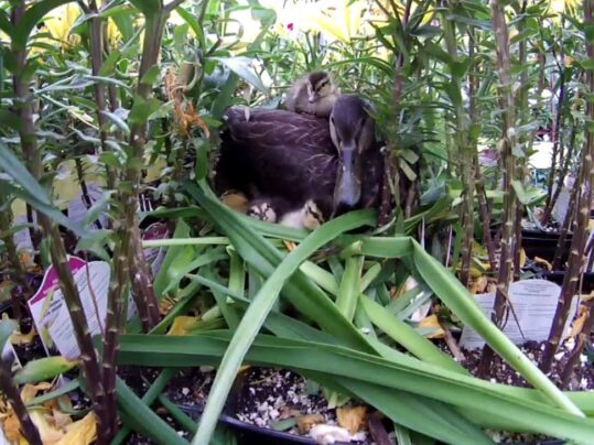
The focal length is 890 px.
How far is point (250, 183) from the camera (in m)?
1.04
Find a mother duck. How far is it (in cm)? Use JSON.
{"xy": [301, 161], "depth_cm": 98.8}
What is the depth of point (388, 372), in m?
0.73
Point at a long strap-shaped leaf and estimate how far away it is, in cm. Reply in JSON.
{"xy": [467, 311], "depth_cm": 78.3}
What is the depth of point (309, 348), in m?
0.75
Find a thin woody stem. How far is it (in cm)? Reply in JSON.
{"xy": [58, 251], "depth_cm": 64.2}
